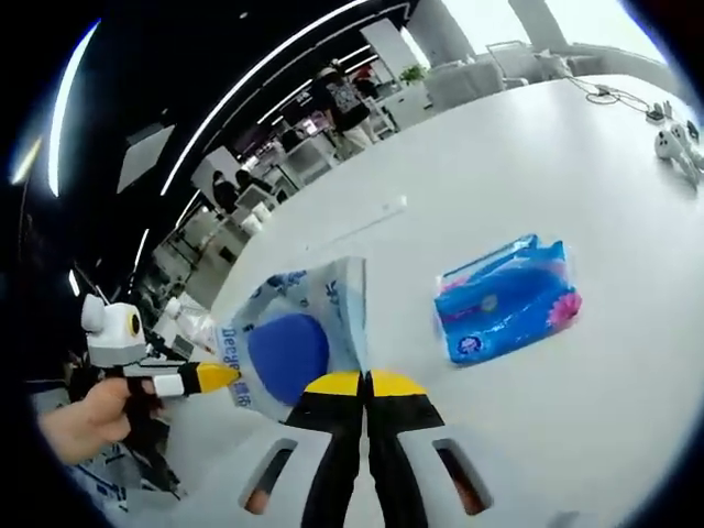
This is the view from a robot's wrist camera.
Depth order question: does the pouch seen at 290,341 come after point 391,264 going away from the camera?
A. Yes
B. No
B. No
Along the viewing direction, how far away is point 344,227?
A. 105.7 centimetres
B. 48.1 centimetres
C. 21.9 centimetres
B. 48.1 centimetres
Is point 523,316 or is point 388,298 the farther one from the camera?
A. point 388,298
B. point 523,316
A. point 388,298
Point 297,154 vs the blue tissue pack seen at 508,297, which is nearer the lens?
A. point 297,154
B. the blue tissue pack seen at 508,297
B. the blue tissue pack seen at 508,297
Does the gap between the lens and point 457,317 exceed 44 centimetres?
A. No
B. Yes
A. No
